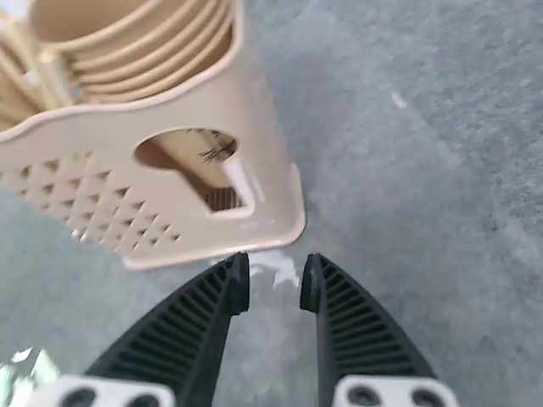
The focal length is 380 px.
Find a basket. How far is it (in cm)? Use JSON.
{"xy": [196, 213], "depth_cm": 22.4}
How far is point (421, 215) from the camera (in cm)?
26.4
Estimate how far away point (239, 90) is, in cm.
15.5
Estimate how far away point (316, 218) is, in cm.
28.4
